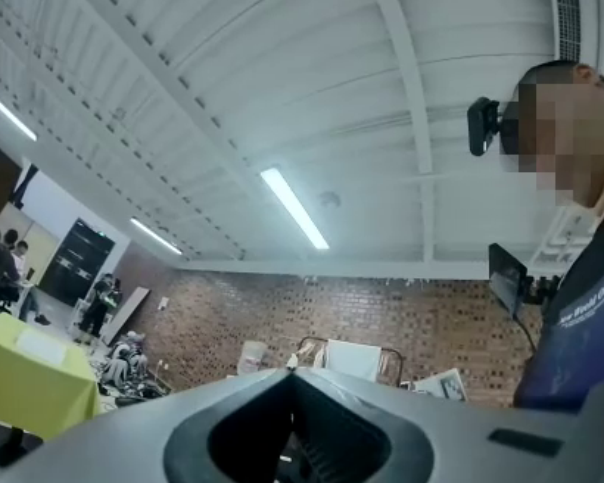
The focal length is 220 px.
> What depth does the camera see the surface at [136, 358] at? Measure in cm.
318
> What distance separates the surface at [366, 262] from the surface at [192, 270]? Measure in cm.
389
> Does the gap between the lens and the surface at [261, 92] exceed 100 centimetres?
Yep.
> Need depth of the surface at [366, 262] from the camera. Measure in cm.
297
